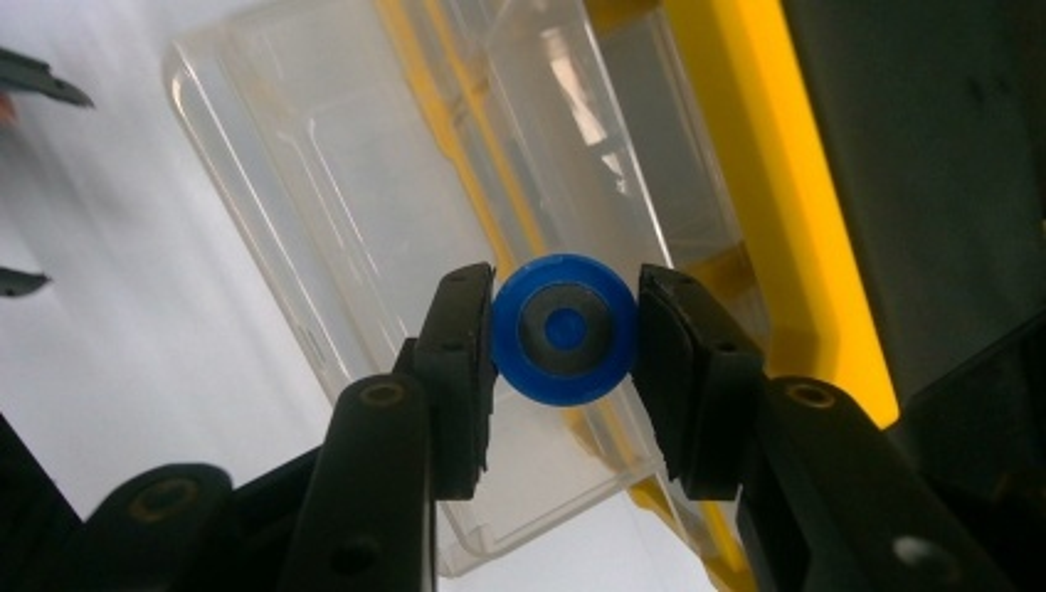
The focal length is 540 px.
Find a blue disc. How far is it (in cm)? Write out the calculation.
Location: (563, 302)
Endpoints: (564, 255), (564, 405)
Span in the image = 405 − 255 = 150 px
Physical span ≈ 2.5 cm
Distance = focal length × physical span ÷ span in the image = 540 × 2.5 ÷ 150 = 9.0 cm
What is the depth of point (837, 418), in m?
0.07
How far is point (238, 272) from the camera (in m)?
0.36
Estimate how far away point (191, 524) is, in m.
0.05
